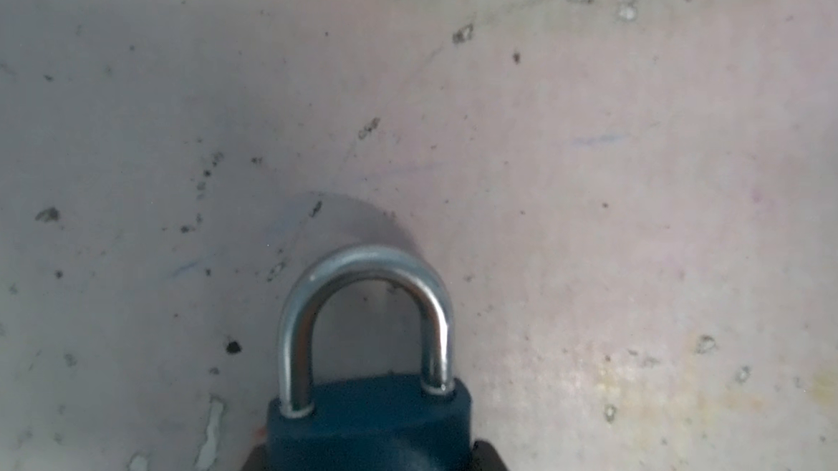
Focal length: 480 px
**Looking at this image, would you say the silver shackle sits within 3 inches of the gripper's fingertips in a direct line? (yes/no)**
yes

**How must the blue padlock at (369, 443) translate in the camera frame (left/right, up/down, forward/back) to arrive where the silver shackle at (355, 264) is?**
left: 0.1 inches; up: 1.0 inches; forward: 0.3 inches

